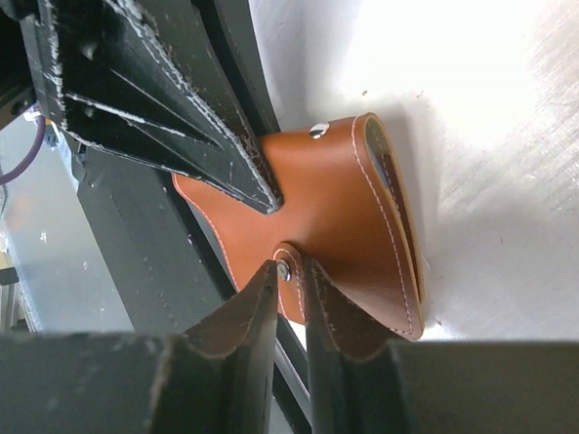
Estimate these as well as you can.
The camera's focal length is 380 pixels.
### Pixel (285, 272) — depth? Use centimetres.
14.7

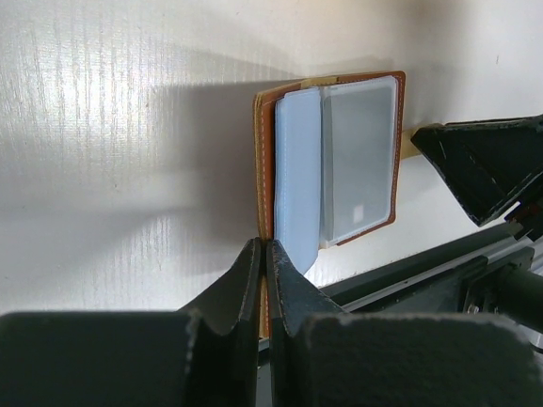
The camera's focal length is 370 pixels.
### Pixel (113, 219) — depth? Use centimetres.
15.3

